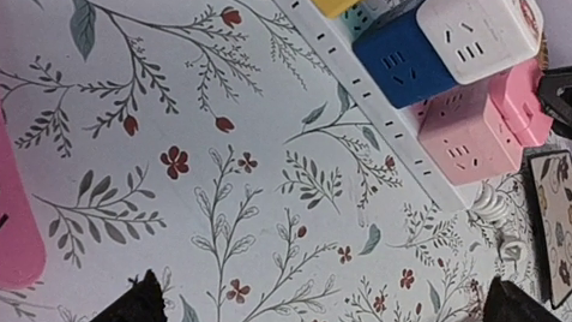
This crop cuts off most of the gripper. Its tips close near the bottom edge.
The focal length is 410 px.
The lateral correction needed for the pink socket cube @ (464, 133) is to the right.
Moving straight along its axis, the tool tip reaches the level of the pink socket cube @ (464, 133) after 189 millimetres.
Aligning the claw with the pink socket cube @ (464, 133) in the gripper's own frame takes 103 millimetres to the right and 59 millimetres down.
